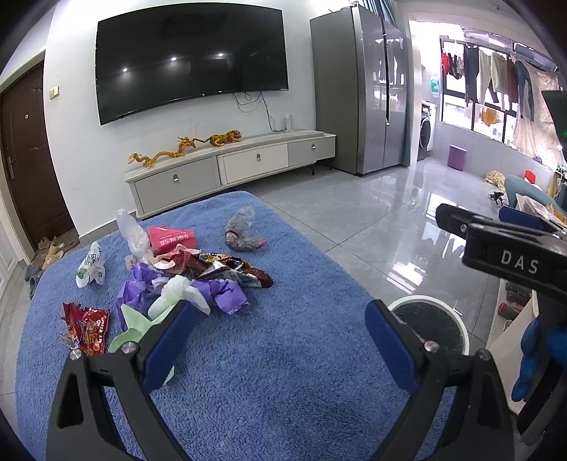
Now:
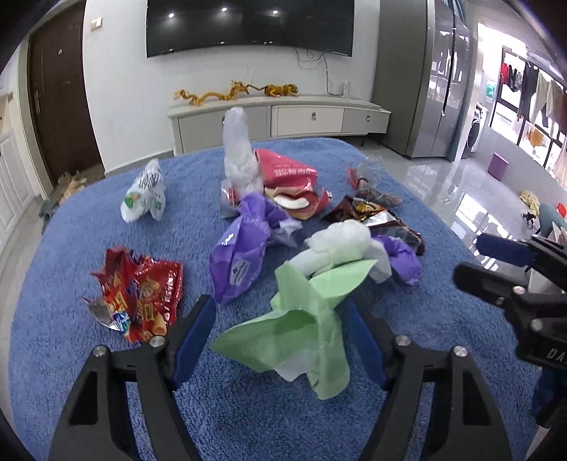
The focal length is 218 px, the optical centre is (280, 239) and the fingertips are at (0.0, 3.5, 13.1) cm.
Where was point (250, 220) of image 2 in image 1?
[131, 282]
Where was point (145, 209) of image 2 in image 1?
[91, 278]
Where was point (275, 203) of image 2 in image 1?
[153, 267]
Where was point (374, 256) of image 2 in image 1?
[187, 298]
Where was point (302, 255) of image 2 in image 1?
[157, 300]
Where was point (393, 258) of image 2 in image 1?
[218, 295]
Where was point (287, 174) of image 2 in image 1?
[169, 242]
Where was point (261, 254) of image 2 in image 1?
[140, 302]
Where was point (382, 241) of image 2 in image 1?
[209, 285]
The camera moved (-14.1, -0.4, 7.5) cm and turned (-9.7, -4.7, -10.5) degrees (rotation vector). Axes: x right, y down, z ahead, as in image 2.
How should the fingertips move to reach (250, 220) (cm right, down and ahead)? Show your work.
In image 1: (131, 282)
Lens distortion: too large to triangulate
Depth ≈ 15.3 cm
Right of the camera = (x - centre x) * depth / focal length = (250 - 280) * 15.3 / 218 = -2.1 cm
Down from the camera = (y - centre y) * depth / focal length = (220 - 239) * 15.3 / 218 = -1.3 cm
Offset = (right, down, depth) - fingertips = (-2.1, -1.3, 15.3) - (0.0, 3.5, 13.1) = (-2.1, -4.8, 2.2) cm
Would closing now pinch that exact spot? no
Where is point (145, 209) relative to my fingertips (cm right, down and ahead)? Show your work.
In image 1: (91, 278)
Lens distortion: too large to triangulate
Depth ≈ 18.9 cm
Right of the camera ≈ -13.7 cm
Down from the camera ≈ -3.0 cm
Offset = (right, down, depth) - fingertips = (-13.7, -3.0, 18.9) - (0.0, 3.5, 13.1) = (-13.7, -6.5, 5.8) cm
Would closing now pinch that exact spot? no
